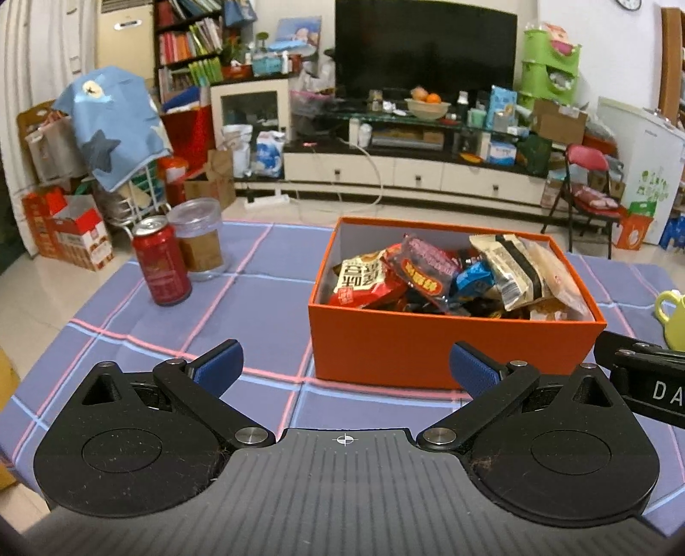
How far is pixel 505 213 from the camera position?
1.593 meters

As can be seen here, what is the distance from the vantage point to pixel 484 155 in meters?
1.478

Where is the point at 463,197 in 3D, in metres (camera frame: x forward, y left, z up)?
(1.569, -0.593, 0.365)

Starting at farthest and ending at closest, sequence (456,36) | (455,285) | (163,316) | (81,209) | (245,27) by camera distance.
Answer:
(245,27), (456,36), (81,209), (163,316), (455,285)

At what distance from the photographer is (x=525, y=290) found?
0.272 meters

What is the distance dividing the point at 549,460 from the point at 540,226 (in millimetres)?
1829

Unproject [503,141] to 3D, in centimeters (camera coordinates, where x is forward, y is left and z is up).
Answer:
(143.3, -79.8, 65.8)

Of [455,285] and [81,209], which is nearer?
[455,285]

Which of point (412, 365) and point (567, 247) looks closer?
point (412, 365)

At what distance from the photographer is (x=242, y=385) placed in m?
0.310

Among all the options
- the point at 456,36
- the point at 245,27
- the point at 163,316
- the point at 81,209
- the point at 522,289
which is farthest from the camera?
the point at 245,27

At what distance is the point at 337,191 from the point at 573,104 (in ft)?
5.630

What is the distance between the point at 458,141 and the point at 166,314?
1.642m

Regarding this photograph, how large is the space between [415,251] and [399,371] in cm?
12.2

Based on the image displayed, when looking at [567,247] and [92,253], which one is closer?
[92,253]

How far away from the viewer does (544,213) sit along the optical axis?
1.515m

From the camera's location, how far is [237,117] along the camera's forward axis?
1691 mm

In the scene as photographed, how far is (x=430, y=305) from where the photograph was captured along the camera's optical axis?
0.294 meters

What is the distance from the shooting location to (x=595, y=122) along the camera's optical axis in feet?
4.291

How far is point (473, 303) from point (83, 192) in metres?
1.614

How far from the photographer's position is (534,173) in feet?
4.626

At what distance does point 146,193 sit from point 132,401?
147.6 cm

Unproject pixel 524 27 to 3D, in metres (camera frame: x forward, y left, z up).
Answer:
(1.435, -1.170, 1.614)
